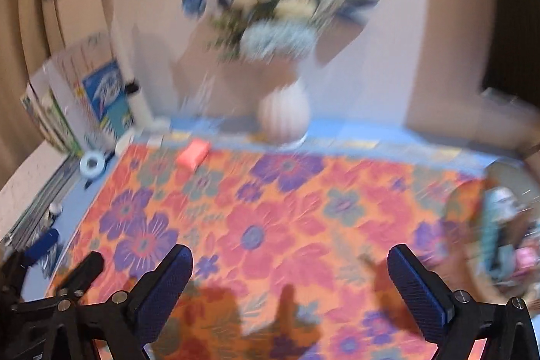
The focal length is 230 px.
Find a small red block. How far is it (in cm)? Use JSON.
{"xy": [193, 153], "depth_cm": 37.5}
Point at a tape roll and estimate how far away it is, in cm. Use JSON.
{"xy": [92, 163], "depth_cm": 38.8}
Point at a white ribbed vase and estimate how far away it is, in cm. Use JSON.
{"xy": [283, 111], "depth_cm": 35.4}
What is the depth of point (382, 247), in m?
0.26
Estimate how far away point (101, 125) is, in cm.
40.6
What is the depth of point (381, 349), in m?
0.18
